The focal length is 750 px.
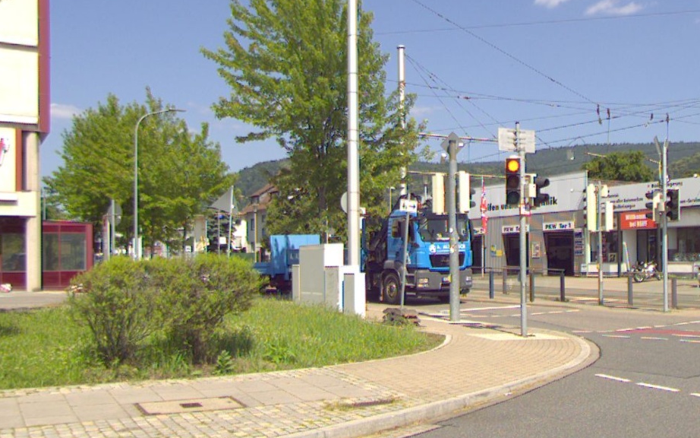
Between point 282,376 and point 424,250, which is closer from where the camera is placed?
point 282,376

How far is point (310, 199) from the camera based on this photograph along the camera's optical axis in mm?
24199

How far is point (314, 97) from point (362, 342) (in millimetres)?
12181

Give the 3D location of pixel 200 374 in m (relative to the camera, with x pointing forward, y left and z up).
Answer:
(8.03, 1.60, -1.60)

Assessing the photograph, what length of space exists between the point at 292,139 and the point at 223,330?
17.1m

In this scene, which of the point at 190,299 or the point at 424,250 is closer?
the point at 190,299

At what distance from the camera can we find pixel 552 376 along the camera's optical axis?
28.4 ft

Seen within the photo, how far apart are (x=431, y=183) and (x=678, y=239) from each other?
3189 centimetres

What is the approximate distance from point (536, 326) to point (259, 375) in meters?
7.73

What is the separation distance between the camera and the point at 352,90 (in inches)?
808

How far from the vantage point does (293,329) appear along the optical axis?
1065cm

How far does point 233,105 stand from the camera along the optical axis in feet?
76.5

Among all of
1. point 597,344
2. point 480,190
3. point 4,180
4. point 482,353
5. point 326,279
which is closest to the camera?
point 482,353

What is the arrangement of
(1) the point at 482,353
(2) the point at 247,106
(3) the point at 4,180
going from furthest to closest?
(3) the point at 4,180 → (2) the point at 247,106 → (1) the point at 482,353

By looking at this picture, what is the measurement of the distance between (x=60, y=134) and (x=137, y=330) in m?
55.4

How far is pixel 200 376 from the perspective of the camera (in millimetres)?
7916

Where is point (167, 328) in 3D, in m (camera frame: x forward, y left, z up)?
(9.03, 2.18, -1.26)

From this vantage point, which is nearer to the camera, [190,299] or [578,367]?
[190,299]

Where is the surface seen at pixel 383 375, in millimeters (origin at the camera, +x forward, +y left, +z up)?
(8159, -374, -1654)

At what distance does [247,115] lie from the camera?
24.3 m

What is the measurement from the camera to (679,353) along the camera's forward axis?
34.5 feet

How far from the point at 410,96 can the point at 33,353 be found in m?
17.4

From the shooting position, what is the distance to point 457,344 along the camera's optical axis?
11.0 m
